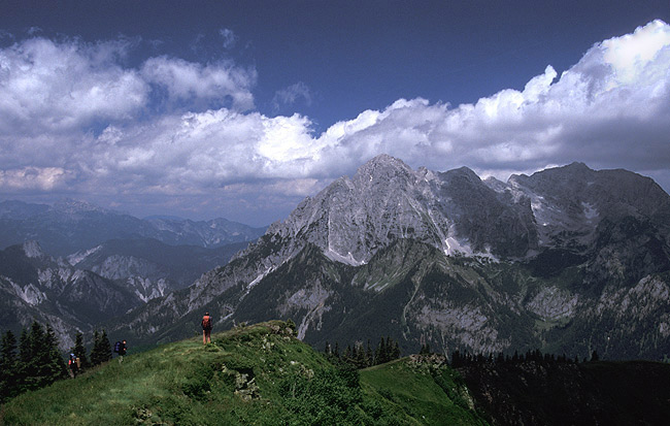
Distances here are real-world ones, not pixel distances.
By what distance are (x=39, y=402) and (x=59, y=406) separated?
56.3 inches

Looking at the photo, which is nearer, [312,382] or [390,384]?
[312,382]

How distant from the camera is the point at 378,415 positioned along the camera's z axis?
38.6 meters

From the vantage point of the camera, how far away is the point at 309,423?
87.9 ft

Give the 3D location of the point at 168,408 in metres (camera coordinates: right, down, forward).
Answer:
(-9.90, 11.65, 23.44)

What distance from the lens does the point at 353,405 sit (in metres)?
35.0

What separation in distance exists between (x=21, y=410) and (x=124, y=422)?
214 inches

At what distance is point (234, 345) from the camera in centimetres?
3812

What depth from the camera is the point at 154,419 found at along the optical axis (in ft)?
72.6

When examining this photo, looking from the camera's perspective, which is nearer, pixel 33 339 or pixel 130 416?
pixel 130 416

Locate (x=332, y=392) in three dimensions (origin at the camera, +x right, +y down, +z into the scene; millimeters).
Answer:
(-222, 15452, 33938)

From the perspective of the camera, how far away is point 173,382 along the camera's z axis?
26641 millimetres

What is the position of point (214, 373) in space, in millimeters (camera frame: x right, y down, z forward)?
(-9193, 12310, 30156)

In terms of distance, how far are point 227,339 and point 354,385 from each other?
47.5 feet

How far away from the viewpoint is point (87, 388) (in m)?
25.1

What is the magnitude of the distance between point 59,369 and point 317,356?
48.9m

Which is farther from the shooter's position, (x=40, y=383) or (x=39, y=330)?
(x=39, y=330)

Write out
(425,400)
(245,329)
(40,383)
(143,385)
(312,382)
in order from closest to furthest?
(143,385), (312,382), (245,329), (40,383), (425,400)

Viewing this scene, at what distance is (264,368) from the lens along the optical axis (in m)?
36.0

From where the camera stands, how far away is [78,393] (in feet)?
78.1

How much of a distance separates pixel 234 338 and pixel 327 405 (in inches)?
526

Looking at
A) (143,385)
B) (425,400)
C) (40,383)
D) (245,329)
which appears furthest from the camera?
(425,400)

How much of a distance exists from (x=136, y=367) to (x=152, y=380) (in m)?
3.67
